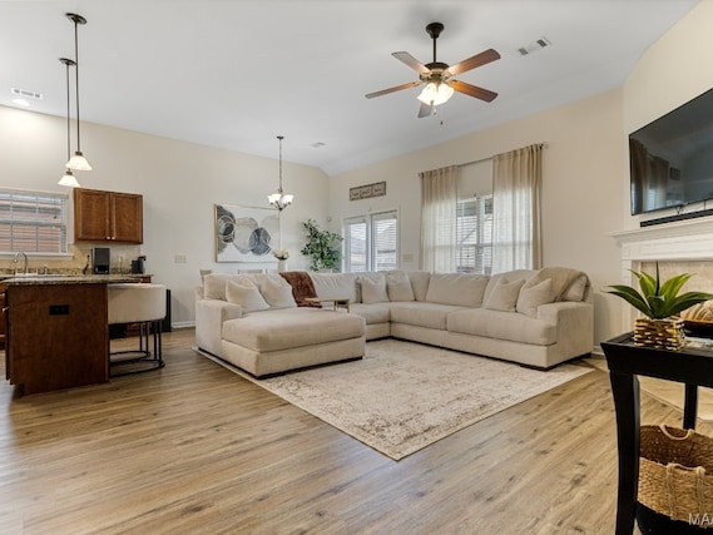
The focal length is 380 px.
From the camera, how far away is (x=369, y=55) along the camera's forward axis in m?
3.86

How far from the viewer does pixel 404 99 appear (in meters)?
4.92

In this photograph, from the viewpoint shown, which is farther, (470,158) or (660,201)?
(470,158)

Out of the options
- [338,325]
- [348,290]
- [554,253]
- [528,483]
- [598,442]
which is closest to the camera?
[528,483]

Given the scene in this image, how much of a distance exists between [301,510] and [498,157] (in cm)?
502

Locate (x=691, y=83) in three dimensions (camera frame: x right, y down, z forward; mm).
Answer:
(2851, -1569, 3139)

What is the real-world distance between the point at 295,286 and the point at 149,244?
2.73 m

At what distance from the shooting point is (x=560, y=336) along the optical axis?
374 centimetres

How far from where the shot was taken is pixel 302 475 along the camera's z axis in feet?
6.15

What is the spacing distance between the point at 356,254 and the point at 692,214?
5.62 m

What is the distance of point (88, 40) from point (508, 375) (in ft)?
16.6

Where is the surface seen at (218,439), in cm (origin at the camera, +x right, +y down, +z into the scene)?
(-81, 102, 228)

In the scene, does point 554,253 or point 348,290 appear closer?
point 554,253

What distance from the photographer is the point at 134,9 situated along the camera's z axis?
3.21 m

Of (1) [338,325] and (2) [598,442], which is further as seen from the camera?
(1) [338,325]

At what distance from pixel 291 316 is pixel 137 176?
4.03m

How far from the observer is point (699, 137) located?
9.68 ft

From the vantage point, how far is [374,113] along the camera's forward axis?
5381 mm

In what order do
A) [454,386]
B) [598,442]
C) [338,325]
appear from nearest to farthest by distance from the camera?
1. [598,442]
2. [454,386]
3. [338,325]

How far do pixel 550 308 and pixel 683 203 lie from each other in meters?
1.41

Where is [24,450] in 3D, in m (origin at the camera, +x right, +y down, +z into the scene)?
(-1.84, 1.01, 2.16)

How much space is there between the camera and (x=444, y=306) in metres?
5.15

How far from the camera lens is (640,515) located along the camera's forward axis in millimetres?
1342
